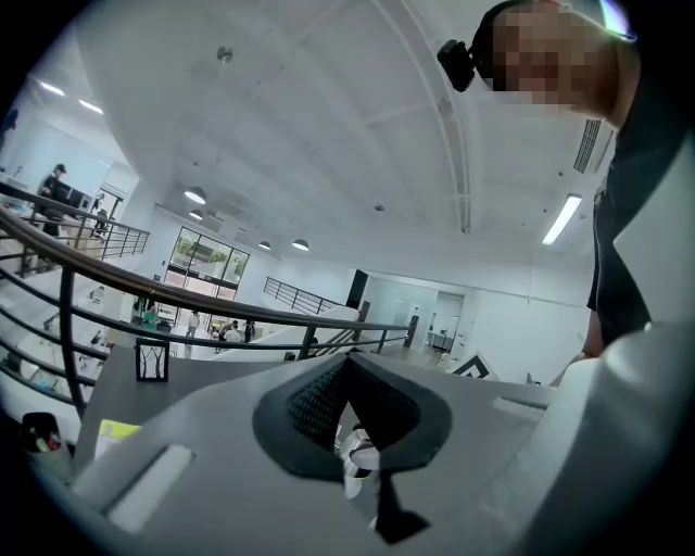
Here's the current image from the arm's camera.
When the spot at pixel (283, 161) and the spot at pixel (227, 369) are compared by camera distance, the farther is the spot at pixel (283, 161).
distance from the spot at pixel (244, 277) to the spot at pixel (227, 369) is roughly 6.53 meters
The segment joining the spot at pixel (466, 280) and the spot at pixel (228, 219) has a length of 7.71 meters.
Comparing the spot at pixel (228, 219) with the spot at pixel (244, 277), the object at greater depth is the spot at pixel (244, 277).
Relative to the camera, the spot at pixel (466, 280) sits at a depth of 3.16 meters.
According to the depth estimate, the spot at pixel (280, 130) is 2.26 meters from the camera.
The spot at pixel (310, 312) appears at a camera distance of 5.42 meters.
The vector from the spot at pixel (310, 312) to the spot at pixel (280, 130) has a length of 5.02 meters.
